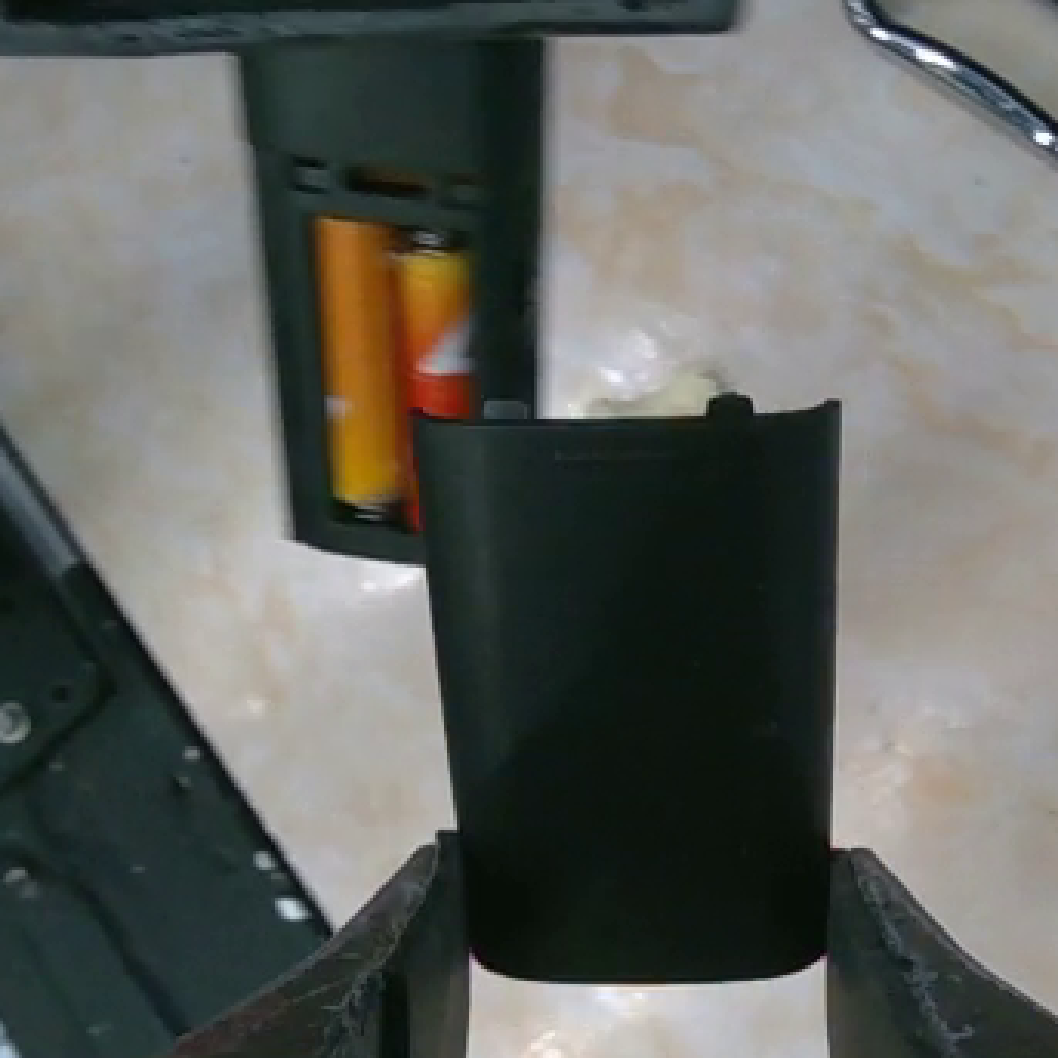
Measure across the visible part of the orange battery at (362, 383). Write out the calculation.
True span ≈ 4.2 cm
Opposite edges: (352, 224), (371, 514)
Span in pixels = √((371 - 352)² + (514 - 224)²) = 291 px
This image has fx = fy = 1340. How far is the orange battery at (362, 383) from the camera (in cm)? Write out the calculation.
Distance = focal length × true span / span in pixels = 1340 × 4.2 / 291 = 19.3 cm
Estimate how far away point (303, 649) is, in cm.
43.5
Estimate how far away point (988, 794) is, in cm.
37.7
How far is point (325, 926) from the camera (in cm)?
42.7
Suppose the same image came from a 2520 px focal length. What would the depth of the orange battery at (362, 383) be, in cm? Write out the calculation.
Distance = focal length × true span / span in pixels = 2520 × 4.2 / 291 = 36.4 cm
